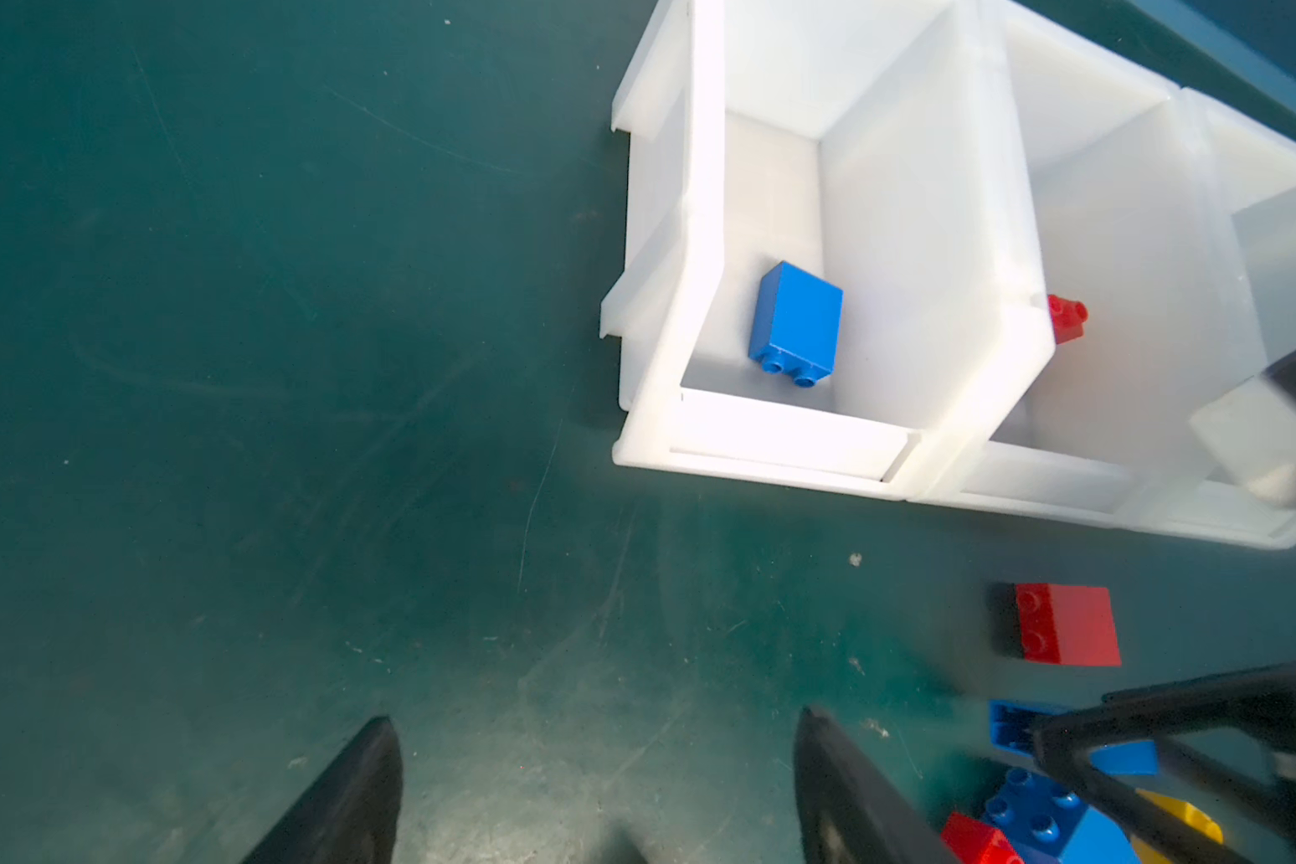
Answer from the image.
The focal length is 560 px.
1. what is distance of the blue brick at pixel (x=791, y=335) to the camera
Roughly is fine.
Approx. 22 centimeters.
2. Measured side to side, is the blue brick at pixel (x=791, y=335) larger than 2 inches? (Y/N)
N.
